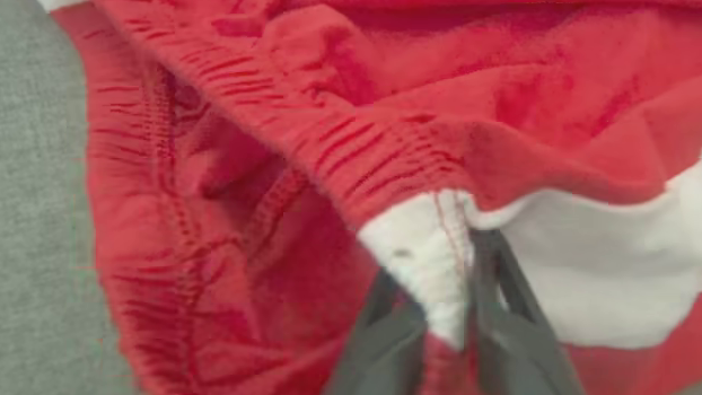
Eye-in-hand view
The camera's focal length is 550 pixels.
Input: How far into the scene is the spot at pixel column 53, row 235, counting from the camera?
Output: 13.5cm
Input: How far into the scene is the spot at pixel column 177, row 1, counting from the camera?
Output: 15.8cm
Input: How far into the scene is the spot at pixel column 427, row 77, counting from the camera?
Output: 16.2cm
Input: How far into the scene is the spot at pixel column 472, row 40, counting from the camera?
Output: 16.9cm
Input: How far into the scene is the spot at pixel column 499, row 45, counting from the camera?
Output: 16.8cm
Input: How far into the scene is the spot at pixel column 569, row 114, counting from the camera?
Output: 15.1cm
